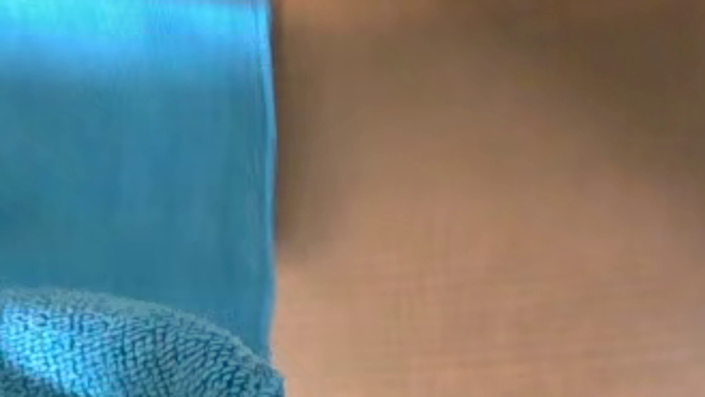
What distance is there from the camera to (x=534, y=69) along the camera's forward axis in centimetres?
29.9

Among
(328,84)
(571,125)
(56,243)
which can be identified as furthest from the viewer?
(571,125)

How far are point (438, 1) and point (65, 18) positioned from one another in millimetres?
149

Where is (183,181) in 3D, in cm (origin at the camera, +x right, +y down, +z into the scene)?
(-6.7, -0.7, 26.6)

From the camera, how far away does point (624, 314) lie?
0.304 metres

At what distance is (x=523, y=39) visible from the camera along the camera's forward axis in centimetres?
29.9

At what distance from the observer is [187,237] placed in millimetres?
265

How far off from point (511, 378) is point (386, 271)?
6.7 centimetres

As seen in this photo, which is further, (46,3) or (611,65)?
(611,65)

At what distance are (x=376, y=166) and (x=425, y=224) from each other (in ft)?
0.100

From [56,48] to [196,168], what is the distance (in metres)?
0.072

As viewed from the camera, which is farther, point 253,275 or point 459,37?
point 459,37

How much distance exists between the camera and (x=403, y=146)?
0.286 meters

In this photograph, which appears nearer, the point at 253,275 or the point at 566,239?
the point at 253,275

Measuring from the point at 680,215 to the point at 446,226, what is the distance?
9.8 centimetres

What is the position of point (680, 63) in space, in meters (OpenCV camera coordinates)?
(0.133, -0.055, 0.313)

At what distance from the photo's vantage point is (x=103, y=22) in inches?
10.28

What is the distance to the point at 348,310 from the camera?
0.279 metres

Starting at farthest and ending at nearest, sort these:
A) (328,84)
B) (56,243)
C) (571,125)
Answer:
1. (571,125)
2. (328,84)
3. (56,243)

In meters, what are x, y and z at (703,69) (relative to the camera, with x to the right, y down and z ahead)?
(0.143, -0.053, 0.315)

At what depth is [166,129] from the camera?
265 millimetres

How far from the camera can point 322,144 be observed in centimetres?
27.9

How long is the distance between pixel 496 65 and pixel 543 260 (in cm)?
8.1
